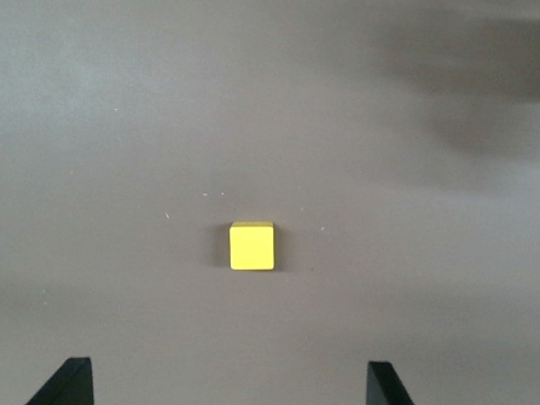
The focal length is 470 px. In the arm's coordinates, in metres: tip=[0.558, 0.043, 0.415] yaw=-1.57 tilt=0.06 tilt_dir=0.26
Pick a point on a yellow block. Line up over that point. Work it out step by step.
Yellow block: pixel (253, 248)
Spot straight below the gripper: (258, 236)
Gap right in the image ~ -0.006 m
Gap up in the image ~ -0.013 m
Image right, in the arm's axes = (cos(yaw), sin(yaw)) = (cos(-1.57), sin(-1.57)) = (0.001, -1.000)
Image up, in the arm's axes = (-sin(yaw), cos(yaw)) = (1.000, 0.001)
Move = gap right * image right + gap up * image up = -0.006 * (0.001, -1.000) + (-0.013) * (1.000, 0.001) = (-0.013, 0.006) m
New position = tip + move = (0.558, 0.043) + (-0.013, 0.006) = (0.545, 0.049) m
Length of the move = sqrt((-0.013)**2 + 0.006**2) = 0.014 m
Lined up already (within 0.02 m)? 0.014 < 0.02, so yes
